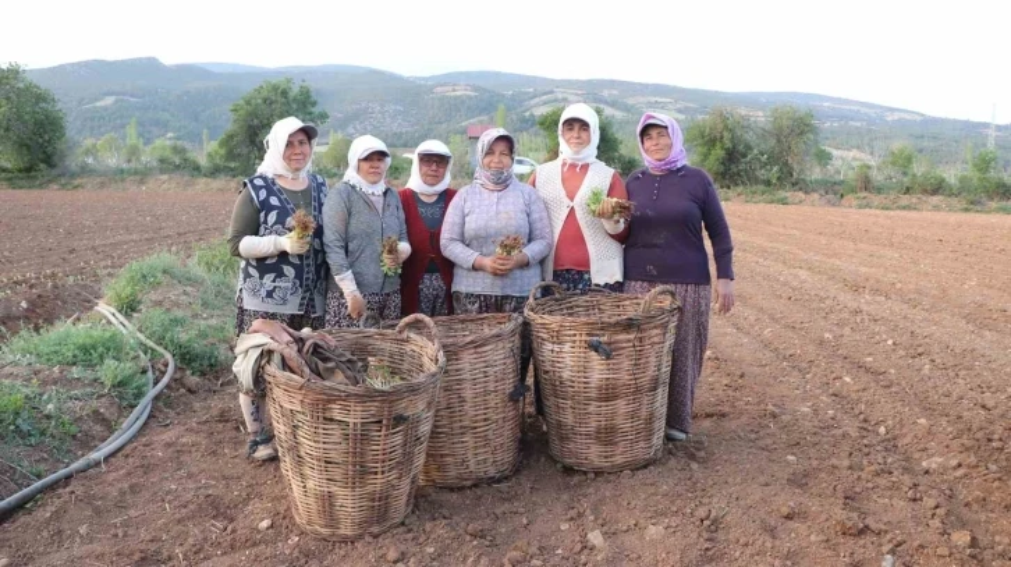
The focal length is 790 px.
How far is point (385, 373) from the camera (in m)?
3.387
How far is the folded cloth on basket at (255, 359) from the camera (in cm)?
305.7
